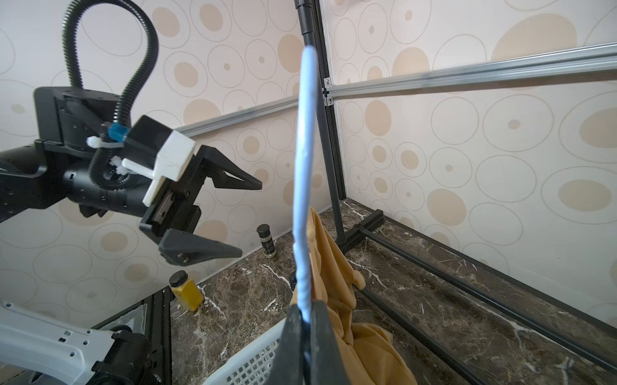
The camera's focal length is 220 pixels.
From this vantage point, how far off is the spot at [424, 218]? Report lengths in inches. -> 26.7 in
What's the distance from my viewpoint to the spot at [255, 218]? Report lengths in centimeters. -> 80.8 cm
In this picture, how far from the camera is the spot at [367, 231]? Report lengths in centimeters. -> 68.1 cm
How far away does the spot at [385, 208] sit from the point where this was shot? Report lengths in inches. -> 31.7 in
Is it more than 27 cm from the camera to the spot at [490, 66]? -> Yes
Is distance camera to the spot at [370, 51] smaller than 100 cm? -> Yes
